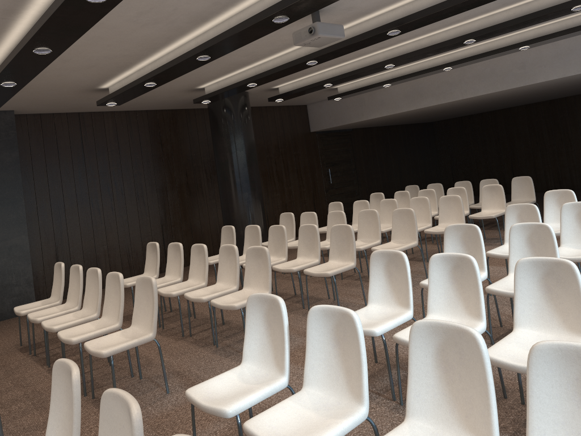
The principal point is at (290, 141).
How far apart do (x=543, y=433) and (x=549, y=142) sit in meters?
13.2

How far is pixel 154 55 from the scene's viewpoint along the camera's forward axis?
5.80 metres

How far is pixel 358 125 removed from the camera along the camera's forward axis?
12524 mm

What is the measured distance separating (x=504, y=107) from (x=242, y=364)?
12.7 m

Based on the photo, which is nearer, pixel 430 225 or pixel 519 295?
pixel 519 295

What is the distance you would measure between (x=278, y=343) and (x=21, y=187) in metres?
6.38

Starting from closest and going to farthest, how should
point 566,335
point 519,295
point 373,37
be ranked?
1. point 566,335
2. point 519,295
3. point 373,37

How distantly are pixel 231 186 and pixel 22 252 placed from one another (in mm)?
3423

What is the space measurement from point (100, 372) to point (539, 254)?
406cm

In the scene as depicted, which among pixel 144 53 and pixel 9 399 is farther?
pixel 144 53

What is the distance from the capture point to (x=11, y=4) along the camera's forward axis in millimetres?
3761

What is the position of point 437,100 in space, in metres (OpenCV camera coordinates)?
(2.88, -0.79, 9.76)

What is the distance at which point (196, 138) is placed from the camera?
1036 centimetres

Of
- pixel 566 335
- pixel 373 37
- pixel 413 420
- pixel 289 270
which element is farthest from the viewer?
pixel 289 270

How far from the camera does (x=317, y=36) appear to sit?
15.6 feet

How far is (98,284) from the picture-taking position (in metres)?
5.11

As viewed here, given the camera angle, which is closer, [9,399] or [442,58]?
[9,399]

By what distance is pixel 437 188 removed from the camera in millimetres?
10273

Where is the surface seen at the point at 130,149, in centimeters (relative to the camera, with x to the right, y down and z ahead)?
(-303, 15, 941)

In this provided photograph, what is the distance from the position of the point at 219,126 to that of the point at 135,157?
183 centimetres

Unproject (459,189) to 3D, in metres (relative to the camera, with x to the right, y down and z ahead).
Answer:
(2.93, 0.85, 8.63)

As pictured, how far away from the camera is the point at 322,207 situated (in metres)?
12.4

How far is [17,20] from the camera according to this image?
4.10m
